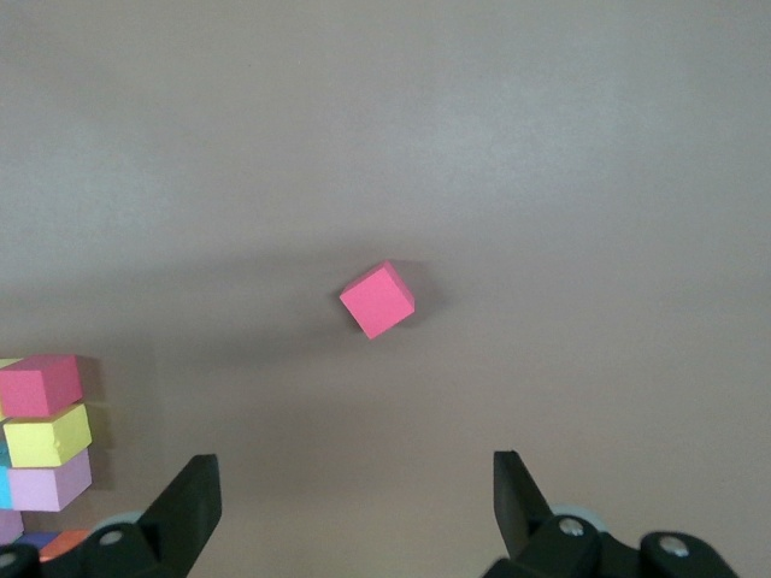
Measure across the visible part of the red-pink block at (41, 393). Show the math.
True span ≈ 8.0 cm
Edges: (41, 355), (41, 417)
Span in the image = 417 - 355 = 62 px
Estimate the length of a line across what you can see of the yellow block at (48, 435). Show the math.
True span ≈ 6.5 cm
Edges: (44, 417), (55, 467)
Span in the image = √((55 - 44)² + (467 - 417)²) = 51 px
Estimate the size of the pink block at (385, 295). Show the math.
True span ≈ 6.7 cm
Edges: (354, 316), (404, 283)
Span in the image = √((404 - 354)² + (316 - 283)²) = 60 px
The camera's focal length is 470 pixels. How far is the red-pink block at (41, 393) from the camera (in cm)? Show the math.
Depth = focal length × true span / span in the image = 470 × 8.0 / 62 = 60.6 cm
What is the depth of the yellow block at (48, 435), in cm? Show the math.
Depth = focal length × true span / span in the image = 470 × 6.5 / 51 = 59.9 cm
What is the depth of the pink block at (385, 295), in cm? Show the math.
Depth = focal length × true span / span in the image = 470 × 6.7 / 60 = 52.5 cm
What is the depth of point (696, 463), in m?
0.586
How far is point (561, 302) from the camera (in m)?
0.557
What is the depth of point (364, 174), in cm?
54.2
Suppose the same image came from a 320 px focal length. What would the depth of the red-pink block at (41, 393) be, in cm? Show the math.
Depth = focal length × true span / span in the image = 320 × 8.0 / 62 = 41.3 cm
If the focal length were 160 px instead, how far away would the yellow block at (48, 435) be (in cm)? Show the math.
Depth = focal length × true span / span in the image = 160 × 6.5 / 51 = 20.4 cm
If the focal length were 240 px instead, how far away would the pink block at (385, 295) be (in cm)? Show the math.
Depth = focal length × true span / span in the image = 240 × 6.7 / 60 = 26.8 cm
